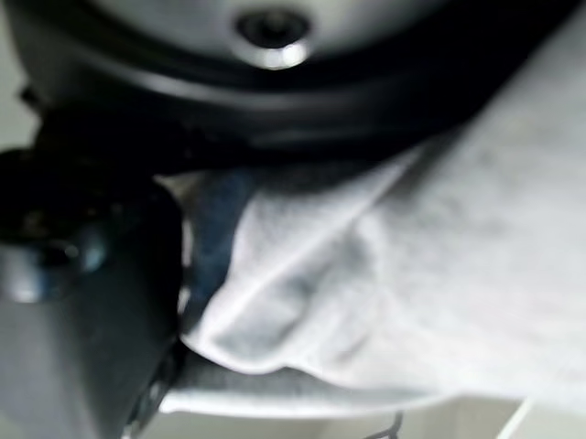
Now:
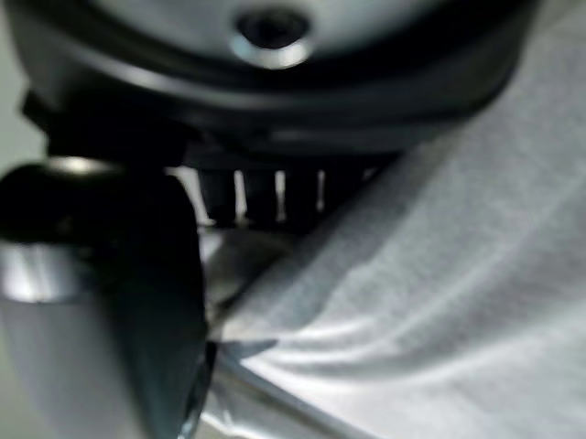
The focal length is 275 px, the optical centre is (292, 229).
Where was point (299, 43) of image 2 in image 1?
moved
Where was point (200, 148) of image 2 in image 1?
on the gripper
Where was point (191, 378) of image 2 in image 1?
on the gripper
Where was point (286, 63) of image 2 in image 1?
moved
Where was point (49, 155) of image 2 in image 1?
on the gripper
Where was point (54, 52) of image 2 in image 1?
on the gripper
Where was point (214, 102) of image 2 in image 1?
on the gripper
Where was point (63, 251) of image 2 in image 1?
on the gripper
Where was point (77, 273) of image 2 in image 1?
on the gripper
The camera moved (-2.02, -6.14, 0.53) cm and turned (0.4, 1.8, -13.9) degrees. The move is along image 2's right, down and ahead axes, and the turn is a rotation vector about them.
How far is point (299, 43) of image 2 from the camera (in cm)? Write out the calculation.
In image 1: it moved, so can't triangulate
Depth ~ 5.2 cm
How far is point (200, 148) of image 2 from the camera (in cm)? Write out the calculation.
In image 1: it moves with the camera, so can't triangulate
Depth ~ 7.1 cm
